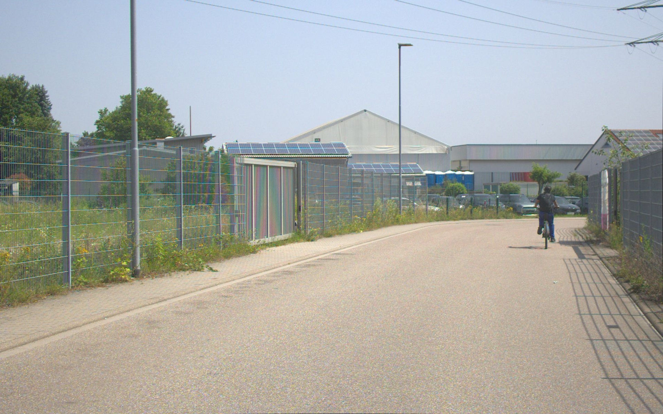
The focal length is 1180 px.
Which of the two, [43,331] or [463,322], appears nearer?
[43,331]

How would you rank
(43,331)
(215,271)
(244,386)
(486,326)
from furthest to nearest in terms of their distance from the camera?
(215,271), (486,326), (43,331), (244,386)

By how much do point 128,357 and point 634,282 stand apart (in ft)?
36.1

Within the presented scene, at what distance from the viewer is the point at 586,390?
29.5 feet

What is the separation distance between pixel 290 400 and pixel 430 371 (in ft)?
5.71

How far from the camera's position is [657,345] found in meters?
11.6

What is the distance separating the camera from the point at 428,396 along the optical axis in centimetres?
860

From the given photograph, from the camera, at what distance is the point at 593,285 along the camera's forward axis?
18.7 metres

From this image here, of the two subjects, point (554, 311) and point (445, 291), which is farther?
point (445, 291)

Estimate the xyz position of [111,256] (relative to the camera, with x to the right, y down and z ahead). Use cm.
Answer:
(-312, 77, 1690)

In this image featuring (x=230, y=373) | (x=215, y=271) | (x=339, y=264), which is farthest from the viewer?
(x=339, y=264)

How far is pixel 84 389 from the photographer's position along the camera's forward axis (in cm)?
875

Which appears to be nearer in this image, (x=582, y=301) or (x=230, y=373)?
(x=230, y=373)

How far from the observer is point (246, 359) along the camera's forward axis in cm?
1023

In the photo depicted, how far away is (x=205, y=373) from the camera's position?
9541 millimetres

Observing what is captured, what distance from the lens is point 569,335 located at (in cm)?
1236

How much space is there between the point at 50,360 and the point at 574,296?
29.1ft

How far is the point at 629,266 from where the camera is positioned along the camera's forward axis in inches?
897

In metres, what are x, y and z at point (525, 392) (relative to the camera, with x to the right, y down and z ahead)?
(1.47, 1.41, 8.87)

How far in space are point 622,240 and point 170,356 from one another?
21.9 m

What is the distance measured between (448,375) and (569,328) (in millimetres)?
3803

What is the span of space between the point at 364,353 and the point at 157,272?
8.20 m

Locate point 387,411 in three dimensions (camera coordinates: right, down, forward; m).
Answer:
(0.40, 1.41, 8.06)
